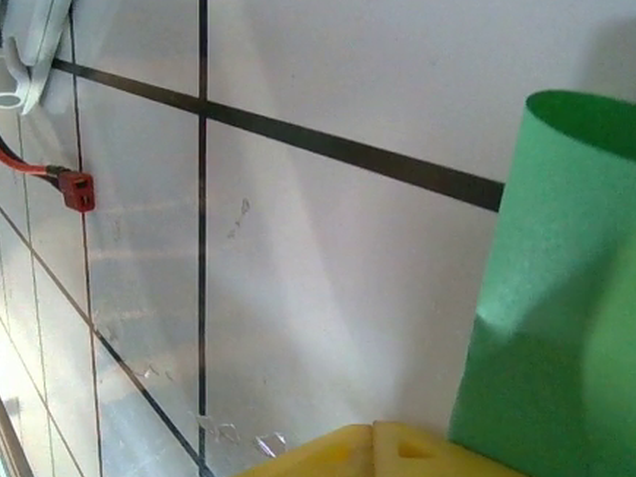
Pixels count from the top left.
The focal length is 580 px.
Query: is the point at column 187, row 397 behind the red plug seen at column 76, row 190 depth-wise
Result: No.
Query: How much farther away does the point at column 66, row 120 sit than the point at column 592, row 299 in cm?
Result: 16.8 centimetres.
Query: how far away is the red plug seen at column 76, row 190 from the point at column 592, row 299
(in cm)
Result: 18.8 centimetres.
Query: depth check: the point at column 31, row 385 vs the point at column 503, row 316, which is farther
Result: The point at column 31, row 385.
